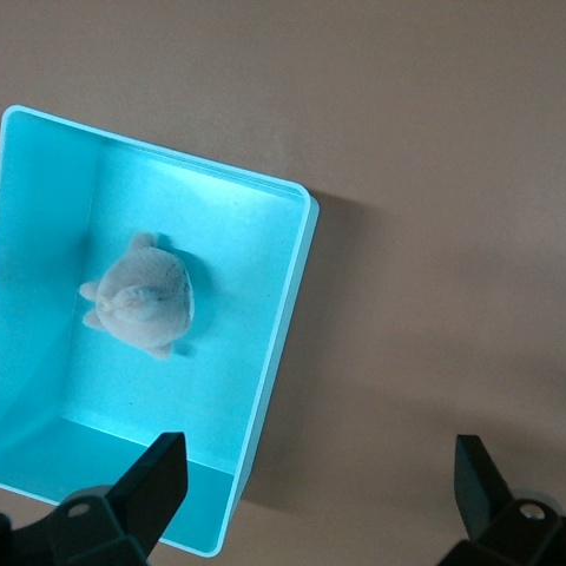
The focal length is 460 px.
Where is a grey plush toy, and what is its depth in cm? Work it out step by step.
Location: (142, 297)
Opposite edges: (112, 334), (180, 260)
Apparent size = √((180 - 112)² + (334 - 260)²) = 100 px
Physical size ≈ 8.6 cm
Depth = focal length · physical size / apparent size = 460 · 8.6 / 100 = 39.6 cm
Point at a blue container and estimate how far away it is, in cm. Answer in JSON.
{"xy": [68, 401], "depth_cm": 48.4}
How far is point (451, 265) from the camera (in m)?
0.418
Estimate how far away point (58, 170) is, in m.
0.394
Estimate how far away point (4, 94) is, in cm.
43.2
